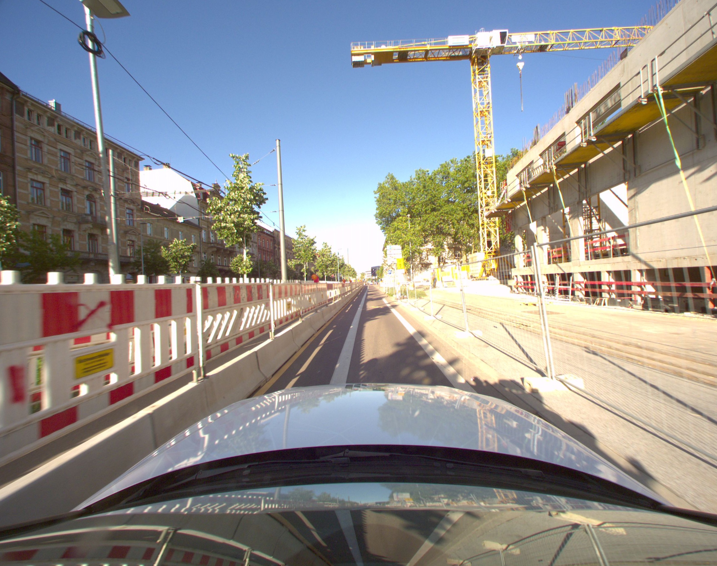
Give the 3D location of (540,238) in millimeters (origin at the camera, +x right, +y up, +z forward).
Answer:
(13555, 3248, 20549)

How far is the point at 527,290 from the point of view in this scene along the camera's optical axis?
25413mm

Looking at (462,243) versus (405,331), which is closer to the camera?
(405,331)

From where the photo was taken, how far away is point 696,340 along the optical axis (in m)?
5.13

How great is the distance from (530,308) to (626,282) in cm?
729

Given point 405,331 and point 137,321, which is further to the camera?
point 405,331

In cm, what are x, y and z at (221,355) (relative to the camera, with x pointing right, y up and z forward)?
(-178, -91, 335)

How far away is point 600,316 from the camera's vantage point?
8275 mm

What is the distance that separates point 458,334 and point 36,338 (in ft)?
24.0

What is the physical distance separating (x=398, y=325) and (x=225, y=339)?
679 cm

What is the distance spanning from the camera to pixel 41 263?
20378 millimetres

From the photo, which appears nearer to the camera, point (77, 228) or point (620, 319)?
point (620, 319)

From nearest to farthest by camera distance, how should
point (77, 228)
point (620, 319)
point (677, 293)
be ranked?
point (620, 319), point (677, 293), point (77, 228)

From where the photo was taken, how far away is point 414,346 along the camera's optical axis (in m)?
6.55

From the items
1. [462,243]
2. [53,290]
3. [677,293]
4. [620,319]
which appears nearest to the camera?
[620,319]

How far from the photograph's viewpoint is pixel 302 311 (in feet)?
24.4

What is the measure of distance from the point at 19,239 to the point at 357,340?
1496cm

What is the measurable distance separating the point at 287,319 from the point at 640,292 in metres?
15.6

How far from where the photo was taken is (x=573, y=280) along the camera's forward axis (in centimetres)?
1674

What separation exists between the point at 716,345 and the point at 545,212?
17.8 m

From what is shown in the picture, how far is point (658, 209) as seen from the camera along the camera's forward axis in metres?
11.2

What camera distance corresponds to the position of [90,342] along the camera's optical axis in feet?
12.0

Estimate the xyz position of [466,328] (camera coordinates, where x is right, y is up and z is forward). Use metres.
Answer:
(2.81, -1.27, 7.34)
